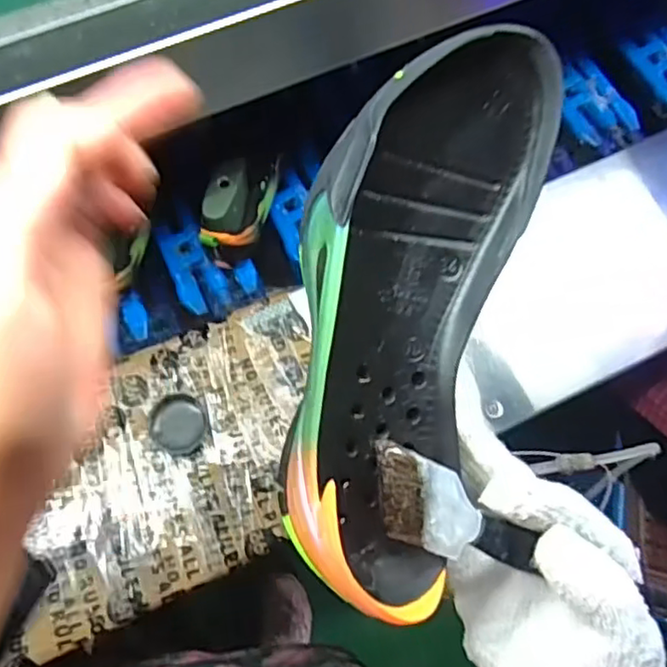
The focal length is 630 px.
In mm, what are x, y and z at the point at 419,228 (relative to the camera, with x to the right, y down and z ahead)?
(37, -48, 286)

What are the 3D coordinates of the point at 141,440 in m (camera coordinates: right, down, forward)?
(-0.199, 0.109, 0.632)

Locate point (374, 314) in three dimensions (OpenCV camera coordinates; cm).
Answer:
(1.7, -0.9, 27.9)

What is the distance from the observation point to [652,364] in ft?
2.941

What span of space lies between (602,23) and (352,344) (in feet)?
2.696

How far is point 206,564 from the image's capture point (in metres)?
0.606

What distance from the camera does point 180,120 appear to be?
8.03 inches

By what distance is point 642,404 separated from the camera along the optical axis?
891mm

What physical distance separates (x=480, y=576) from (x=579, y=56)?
2.616ft

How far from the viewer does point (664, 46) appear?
92.1 centimetres

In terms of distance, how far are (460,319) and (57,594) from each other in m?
0.503

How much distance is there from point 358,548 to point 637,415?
73.3 cm

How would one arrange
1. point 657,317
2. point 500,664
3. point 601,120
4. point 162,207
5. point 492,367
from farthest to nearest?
point 657,317 > point 492,367 > point 601,120 > point 162,207 > point 500,664

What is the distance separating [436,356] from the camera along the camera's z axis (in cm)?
29.0

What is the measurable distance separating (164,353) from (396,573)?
17.37 inches

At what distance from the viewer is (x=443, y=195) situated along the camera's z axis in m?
0.286

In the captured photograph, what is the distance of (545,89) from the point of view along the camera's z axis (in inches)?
10.69

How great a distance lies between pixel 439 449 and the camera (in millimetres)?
293

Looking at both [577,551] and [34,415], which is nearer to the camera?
[34,415]

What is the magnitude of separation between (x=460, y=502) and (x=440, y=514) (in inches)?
0.42

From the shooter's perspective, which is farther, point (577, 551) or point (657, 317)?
point (657, 317)

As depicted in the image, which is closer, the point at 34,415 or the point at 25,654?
the point at 34,415

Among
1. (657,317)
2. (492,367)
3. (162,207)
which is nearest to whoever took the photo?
(162,207)
